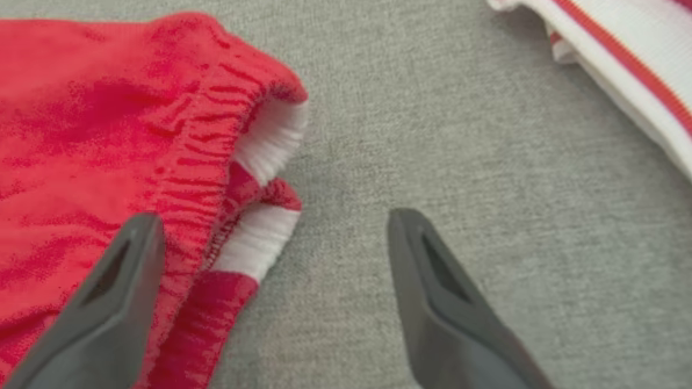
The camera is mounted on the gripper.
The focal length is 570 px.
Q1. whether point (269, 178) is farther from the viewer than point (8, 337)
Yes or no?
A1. yes

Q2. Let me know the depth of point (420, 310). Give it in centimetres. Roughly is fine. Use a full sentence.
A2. Seen from the camera, point (420, 310) lies at a depth of 9 cm.

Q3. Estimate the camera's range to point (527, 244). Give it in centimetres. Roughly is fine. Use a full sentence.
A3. Looking through the camera, point (527, 244) is about 13 cm away.

